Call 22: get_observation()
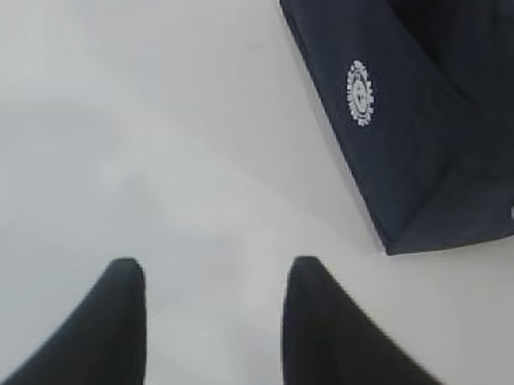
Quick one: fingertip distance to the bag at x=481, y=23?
~173 mm
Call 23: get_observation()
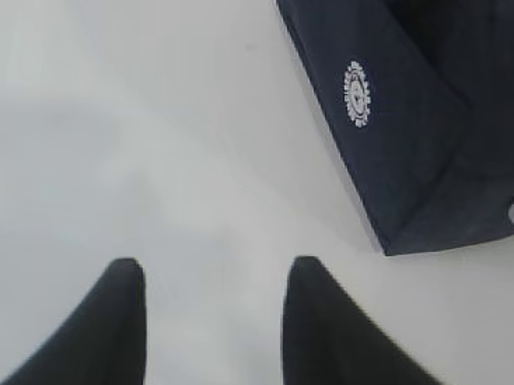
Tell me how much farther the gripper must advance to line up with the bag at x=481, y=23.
~142 mm
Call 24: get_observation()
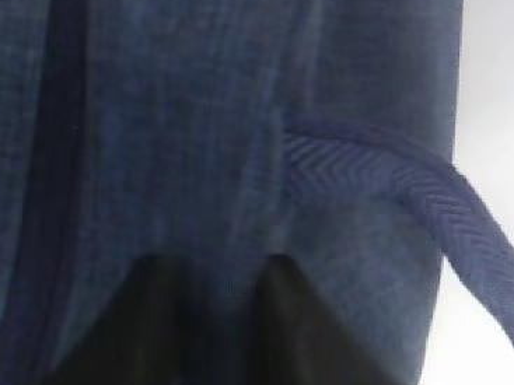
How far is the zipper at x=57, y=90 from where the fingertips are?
~47 mm
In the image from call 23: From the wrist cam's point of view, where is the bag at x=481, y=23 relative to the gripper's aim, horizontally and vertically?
95 mm to the right and 22 mm up
